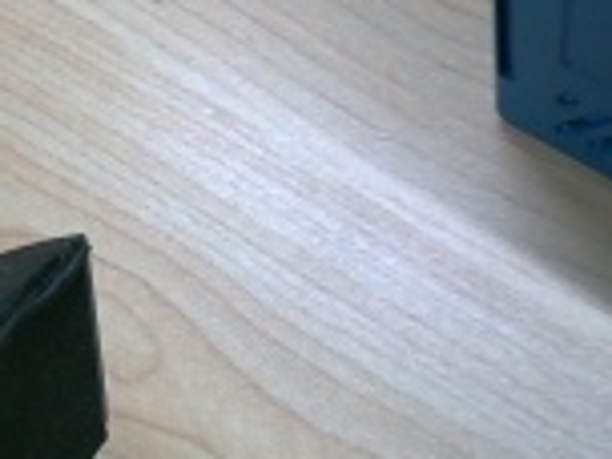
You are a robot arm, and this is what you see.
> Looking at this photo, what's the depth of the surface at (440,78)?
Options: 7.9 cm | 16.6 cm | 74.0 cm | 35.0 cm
16.6 cm
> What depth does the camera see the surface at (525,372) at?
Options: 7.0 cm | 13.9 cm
13.9 cm
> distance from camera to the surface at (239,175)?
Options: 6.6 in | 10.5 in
6.6 in
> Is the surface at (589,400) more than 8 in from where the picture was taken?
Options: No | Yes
No
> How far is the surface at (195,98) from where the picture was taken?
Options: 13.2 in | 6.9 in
6.9 in
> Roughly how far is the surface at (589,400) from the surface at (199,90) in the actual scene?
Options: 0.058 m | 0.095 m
0.095 m
